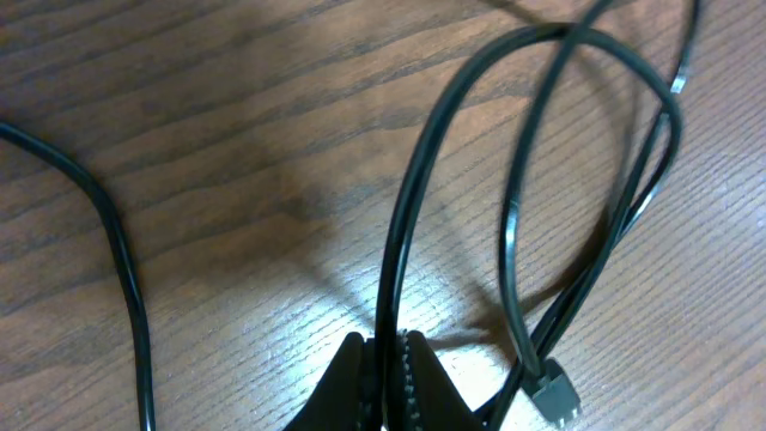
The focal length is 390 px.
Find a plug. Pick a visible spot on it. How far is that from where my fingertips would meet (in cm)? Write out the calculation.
Where the fingertips would meet: pixel (381, 353), depth ≈ 9.5 cm
Plug: pixel (548, 389), depth ≈ 15.1 cm
Ahead = object depth - fingertip depth = 15.1 - 9.5 = 5.6 cm
Right of the fingertips ≈ 6.5 cm
Down from the fingertips ≈ 3.4 cm
Straight-line distance = √(ahead² + right² + down²) = √(5.6² + 6.5² + 3.4²) = 9.2 cm
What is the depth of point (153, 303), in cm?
12.1
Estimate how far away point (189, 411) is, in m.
0.126
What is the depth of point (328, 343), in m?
0.136
